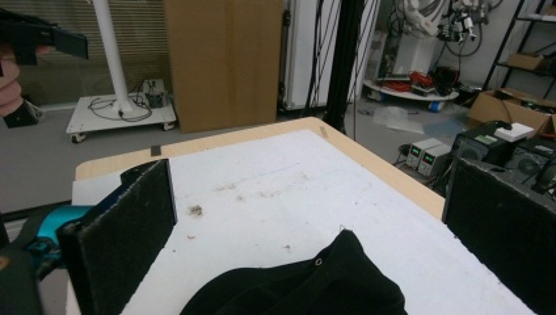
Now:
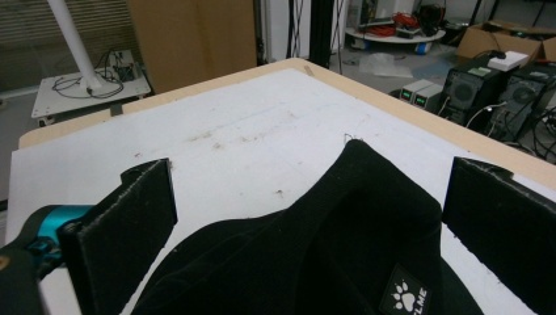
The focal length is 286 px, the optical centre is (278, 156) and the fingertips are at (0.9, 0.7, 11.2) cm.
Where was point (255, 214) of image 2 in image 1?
[266, 264]
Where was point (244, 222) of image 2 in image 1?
[257, 272]
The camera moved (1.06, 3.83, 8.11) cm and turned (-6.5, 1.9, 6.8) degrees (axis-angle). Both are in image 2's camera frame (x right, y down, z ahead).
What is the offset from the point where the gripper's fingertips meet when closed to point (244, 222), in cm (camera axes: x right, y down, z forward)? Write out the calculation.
Same point in image 1: (257, 272)
Lens distortion: small
Without the rotation = (257, 272) rotated by (6.5, -1.9, -6.8) degrees = (260, 238)
Shift in x = 260 - 244 = 16 px
Pixels from centre = 260 - 278 = -18 px
Depth = (focal length * move right - pixels from centre * move ahead) / shift = (286 * 1.06 - (-18) * 8.11) / 16 = (303.16 - (-145.98)) / 16 = 449.14 / 16 = 28.1 cm
Right of the camera = (x - centre x) * depth / focal length = (244 - 278) * 28.1 / 286 = -3.3 cm
Down from the camera = (y - centre y) * depth / focal length = (222 - 156) * 28.1 / 286 = 6.5 cm
From the fingertips = (right, down, depth) - fingertips = (-3.3, 6.5, 28.1) - (0.9, 0.7, 11.2) = (-4.2, 5.8, 16.9) cm
Is that point where the fingertips would close? no
